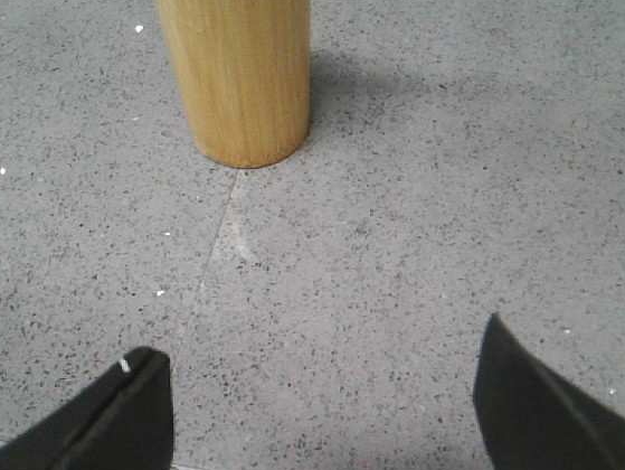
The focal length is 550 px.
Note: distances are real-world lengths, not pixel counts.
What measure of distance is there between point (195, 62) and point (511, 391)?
23.9 centimetres

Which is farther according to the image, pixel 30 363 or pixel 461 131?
pixel 461 131

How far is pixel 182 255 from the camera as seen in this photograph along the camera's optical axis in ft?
1.049

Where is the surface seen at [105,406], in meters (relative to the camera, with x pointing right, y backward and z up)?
(-0.033, -0.088, -0.027)

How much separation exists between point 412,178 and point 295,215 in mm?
78

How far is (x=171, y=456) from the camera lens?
0.115 m

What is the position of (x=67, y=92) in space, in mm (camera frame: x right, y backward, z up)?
(-172, -387, 100)

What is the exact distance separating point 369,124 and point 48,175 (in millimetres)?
210

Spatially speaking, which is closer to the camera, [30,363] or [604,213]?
[30,363]

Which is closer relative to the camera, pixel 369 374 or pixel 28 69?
pixel 369 374

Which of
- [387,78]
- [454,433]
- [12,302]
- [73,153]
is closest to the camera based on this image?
[454,433]

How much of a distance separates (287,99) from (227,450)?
0.190m

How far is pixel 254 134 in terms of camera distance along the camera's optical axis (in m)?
0.324

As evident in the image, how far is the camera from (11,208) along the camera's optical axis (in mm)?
337

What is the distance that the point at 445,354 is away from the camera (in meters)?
0.288

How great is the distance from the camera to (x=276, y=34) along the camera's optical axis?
0.273m

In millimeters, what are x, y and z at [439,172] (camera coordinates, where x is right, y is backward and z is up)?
(81, -350, 39)

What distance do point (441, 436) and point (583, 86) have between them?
26.7cm

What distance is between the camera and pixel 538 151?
35.9 centimetres

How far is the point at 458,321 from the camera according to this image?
0.298 m

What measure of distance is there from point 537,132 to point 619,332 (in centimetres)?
14.0

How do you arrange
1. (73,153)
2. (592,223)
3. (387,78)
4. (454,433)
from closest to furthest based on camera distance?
(454,433), (592,223), (73,153), (387,78)

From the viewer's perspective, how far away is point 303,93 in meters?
0.330
